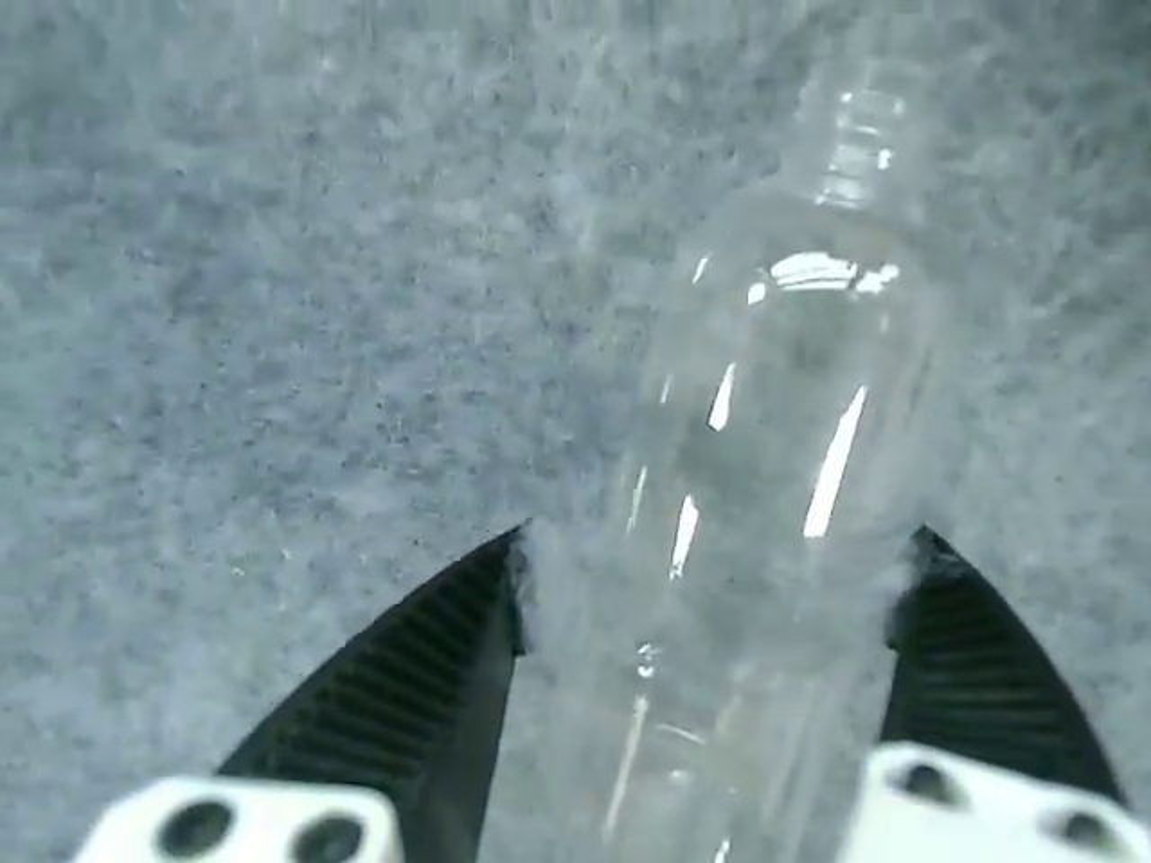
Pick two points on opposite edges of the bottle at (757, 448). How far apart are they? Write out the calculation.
Real size ≈ 4.9 cm
Edges: (640, 421), (932, 489)
Size in pixels = sqrt((932 - 640)^2 + (489 - 421)^2) = 300 px
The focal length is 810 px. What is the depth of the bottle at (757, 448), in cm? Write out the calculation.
Depth = focal length * real size / size in pixels = 810 * 4.9 / 300 = 13.2 cm
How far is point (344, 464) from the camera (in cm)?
14.2
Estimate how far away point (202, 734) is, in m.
0.15
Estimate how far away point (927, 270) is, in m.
0.13
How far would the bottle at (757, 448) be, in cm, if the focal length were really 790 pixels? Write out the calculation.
Depth = focal length * real size / size in pixels = 790 * 4.9 / 300 = 12.9 cm
